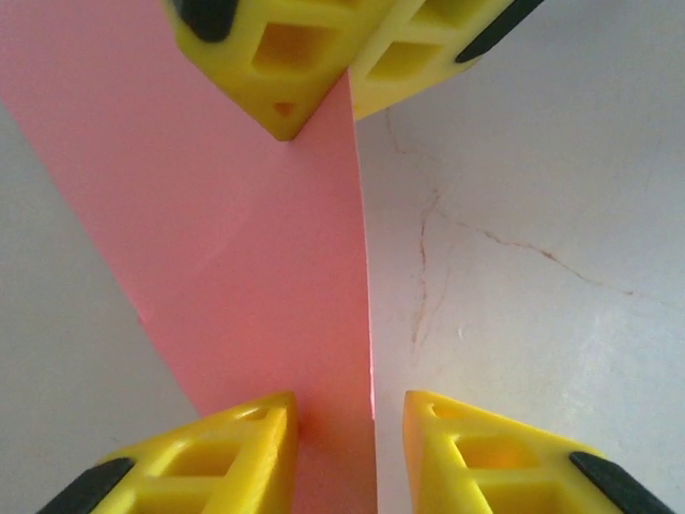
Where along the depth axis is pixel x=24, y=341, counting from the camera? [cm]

11.2 cm.

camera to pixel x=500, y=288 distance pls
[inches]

4.5 in.

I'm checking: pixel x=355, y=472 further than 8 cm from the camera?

Yes.

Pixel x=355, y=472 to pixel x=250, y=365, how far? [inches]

1.4 in.

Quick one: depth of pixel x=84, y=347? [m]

0.112 m.

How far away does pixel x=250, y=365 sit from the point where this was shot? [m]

0.107 m.

